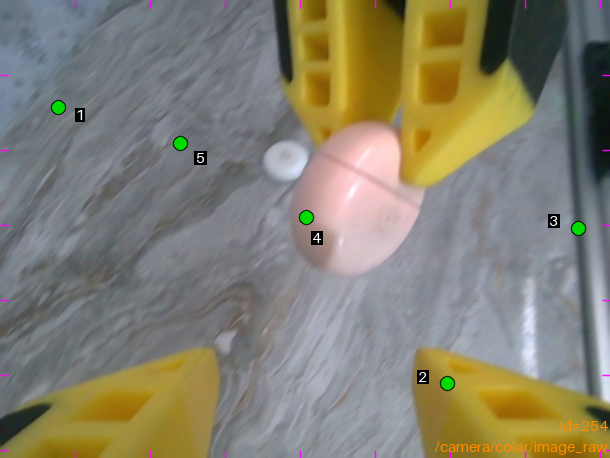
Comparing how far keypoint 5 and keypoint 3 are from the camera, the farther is keypoint 5.
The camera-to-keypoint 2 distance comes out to 2.7 inches.
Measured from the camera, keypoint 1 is 20.9 inches away.
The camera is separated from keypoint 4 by 4.0 inches.
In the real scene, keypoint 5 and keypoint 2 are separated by 18.0 inches, point to point.
